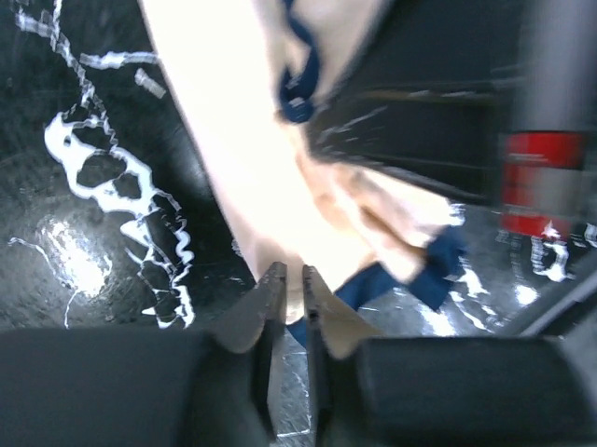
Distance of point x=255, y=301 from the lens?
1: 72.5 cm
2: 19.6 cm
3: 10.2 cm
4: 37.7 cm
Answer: 3
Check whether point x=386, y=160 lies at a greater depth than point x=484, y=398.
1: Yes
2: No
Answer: 1
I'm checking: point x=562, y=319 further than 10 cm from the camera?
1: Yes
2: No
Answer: 1
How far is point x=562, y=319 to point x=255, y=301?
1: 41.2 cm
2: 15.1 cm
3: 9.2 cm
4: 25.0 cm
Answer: 4
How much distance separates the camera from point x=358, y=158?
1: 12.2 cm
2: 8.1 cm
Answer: 1
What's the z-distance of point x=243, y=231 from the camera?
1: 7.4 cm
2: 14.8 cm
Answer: 2
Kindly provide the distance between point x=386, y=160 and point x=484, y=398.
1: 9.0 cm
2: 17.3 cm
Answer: 1
